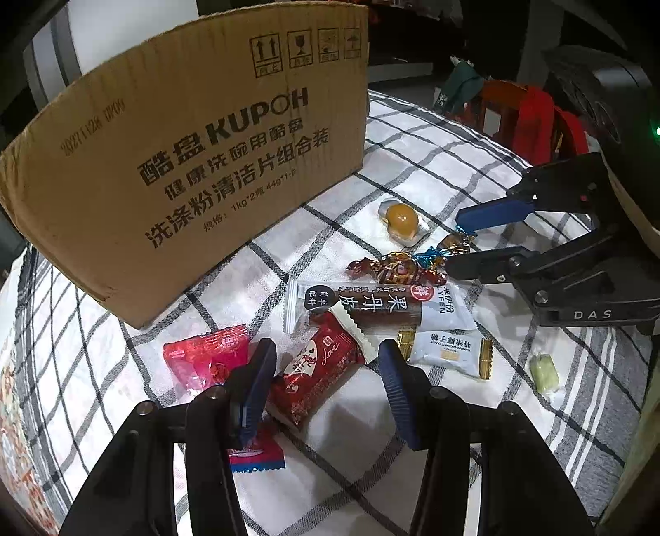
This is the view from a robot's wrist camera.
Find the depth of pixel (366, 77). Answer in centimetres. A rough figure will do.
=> 14
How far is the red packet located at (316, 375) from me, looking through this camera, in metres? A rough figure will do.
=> 0.11
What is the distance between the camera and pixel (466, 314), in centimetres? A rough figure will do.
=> 14
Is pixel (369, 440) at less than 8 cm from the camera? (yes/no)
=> No.
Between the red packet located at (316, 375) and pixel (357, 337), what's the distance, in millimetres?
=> 29
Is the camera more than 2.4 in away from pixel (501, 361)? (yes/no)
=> Yes.
